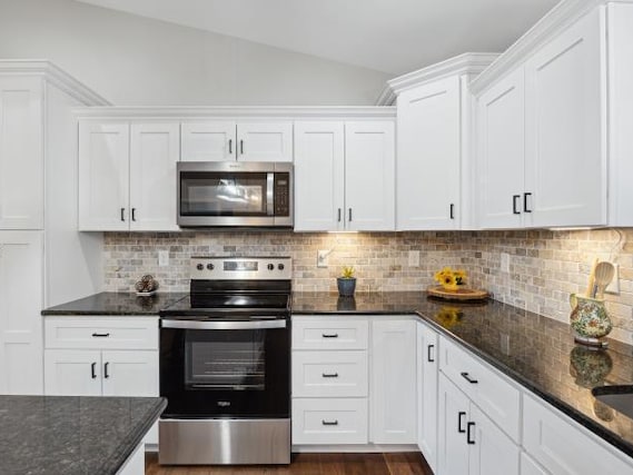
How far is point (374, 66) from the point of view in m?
2.94

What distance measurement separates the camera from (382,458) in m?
2.37

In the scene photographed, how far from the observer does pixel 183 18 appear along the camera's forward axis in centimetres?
283

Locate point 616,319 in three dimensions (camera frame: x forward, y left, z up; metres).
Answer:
(1.60, -1.23, -0.34)

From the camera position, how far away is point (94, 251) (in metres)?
2.73

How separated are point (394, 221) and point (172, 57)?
212 cm

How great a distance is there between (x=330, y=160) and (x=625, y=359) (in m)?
1.86

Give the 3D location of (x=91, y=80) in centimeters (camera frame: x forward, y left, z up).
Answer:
(287, 174, 121)

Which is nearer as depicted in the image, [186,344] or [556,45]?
[556,45]

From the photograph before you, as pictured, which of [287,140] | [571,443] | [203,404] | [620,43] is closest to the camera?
[571,443]

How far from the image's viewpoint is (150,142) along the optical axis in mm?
2570

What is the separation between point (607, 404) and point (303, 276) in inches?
80.4

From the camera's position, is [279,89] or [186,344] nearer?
[186,344]

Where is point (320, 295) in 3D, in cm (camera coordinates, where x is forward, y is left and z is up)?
(280, -3, -43)

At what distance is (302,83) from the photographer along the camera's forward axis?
9.70ft

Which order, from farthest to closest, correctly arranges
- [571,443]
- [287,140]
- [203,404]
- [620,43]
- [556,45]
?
1. [287,140]
2. [203,404]
3. [556,45]
4. [620,43]
5. [571,443]

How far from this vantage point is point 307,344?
2281 millimetres

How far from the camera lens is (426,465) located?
2310 mm

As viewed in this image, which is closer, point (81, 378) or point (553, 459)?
point (553, 459)

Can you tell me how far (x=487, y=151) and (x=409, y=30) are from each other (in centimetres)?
105

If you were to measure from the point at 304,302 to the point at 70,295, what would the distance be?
154 cm

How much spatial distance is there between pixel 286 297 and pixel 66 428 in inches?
75.3

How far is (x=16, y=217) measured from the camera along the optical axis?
2.17 meters
